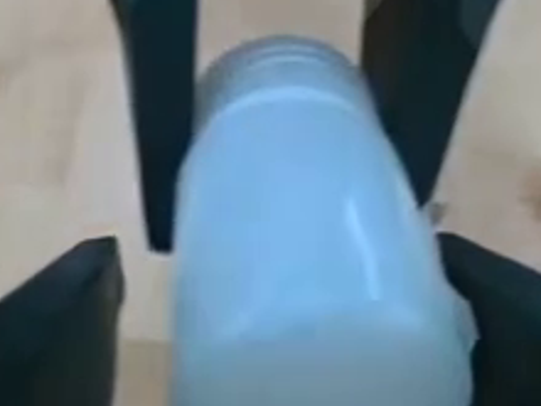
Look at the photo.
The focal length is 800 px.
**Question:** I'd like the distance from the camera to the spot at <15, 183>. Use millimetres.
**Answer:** 263 millimetres

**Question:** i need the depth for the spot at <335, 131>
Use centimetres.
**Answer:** 10.6 centimetres

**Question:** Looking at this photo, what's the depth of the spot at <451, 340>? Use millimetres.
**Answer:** 87 millimetres

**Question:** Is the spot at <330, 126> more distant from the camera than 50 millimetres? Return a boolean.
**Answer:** true

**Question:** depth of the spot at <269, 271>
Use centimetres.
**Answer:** 8.7 centimetres

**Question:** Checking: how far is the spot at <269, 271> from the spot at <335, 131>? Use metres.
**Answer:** 0.027 metres

